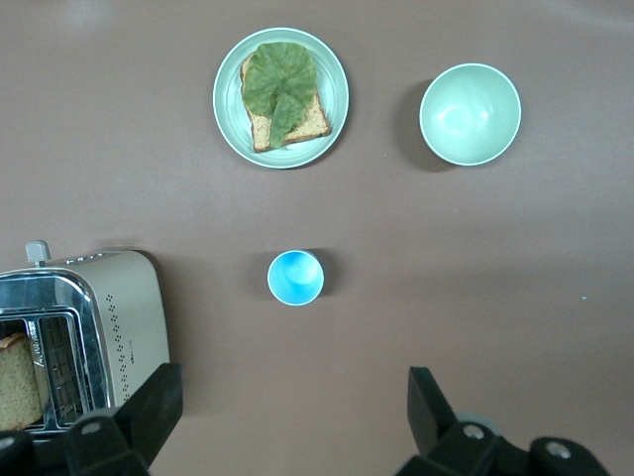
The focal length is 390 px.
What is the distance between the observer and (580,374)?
0.605 m

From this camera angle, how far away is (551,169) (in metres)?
0.573

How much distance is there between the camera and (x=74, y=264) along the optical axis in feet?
1.561

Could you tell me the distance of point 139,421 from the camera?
0.382 feet

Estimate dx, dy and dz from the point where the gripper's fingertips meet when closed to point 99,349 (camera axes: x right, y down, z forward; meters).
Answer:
(-0.251, 0.065, 0.288)

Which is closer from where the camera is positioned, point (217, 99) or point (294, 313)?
point (217, 99)

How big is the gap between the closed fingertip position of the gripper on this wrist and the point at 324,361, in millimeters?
478

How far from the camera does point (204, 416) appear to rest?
646mm

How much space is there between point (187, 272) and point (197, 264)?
2.1 centimetres

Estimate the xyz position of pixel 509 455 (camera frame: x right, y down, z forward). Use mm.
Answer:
(51, 57, 102)

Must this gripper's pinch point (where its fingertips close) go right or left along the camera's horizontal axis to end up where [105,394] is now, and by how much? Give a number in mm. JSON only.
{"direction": "left", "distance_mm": 249}

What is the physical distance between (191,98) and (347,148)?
25.0 centimetres

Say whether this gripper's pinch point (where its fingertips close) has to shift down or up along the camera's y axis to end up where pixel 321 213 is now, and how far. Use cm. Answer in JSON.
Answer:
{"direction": "up", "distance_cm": 10.7}

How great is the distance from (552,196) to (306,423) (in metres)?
0.531

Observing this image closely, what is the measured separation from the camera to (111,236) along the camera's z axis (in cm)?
61.8

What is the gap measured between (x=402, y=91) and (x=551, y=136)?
231 millimetres

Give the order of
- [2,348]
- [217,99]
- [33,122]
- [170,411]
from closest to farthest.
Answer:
[170,411]
[2,348]
[217,99]
[33,122]

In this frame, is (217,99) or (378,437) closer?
(217,99)

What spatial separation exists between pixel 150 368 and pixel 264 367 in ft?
0.575

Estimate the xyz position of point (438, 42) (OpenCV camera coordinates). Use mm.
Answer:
(174, -294, 561)

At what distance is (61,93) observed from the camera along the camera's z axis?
0.596 metres

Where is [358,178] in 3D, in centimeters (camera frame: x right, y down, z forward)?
(5.8, -9.7, 58.8)

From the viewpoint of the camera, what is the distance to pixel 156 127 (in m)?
0.594

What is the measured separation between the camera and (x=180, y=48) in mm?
579

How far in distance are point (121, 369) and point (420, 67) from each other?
1.926 feet

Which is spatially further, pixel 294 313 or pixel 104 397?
pixel 294 313

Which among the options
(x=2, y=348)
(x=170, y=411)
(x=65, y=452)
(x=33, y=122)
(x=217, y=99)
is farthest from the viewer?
(x=33, y=122)
